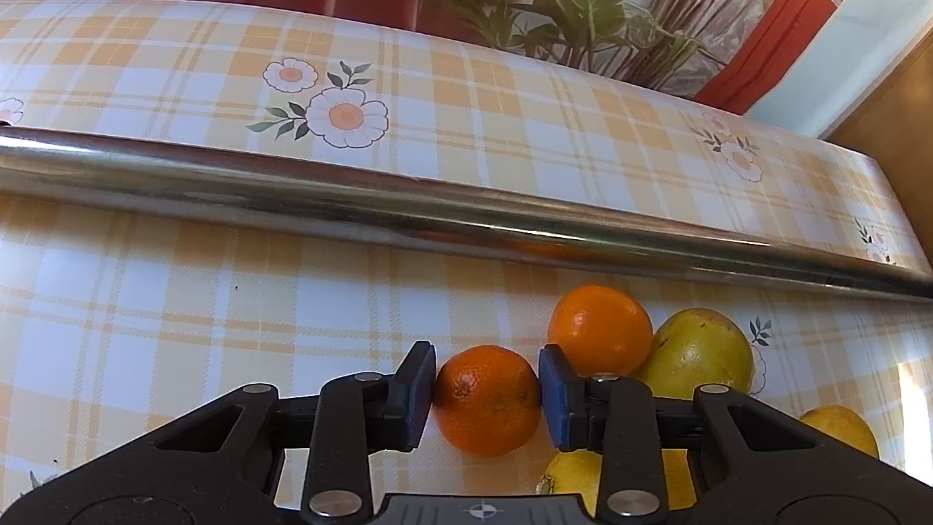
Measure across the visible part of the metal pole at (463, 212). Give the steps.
Real size ≈ 2.6 cm
Edges: (458, 254), (467, 185)
Apparent size = √((467 − 458)² + (254 − 185)²) = 70 px
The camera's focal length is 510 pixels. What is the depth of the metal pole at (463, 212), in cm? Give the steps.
Distance from the camera = focal length × real size / apparent size = 510 × 2.6 / 70 = 18.9 cm
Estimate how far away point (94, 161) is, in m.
0.14
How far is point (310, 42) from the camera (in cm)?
24.7
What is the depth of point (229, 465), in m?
0.06
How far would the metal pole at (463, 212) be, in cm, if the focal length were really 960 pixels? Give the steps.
Distance from the camera = focal length × real size / apparent size = 960 × 2.6 / 70 = 35.7 cm
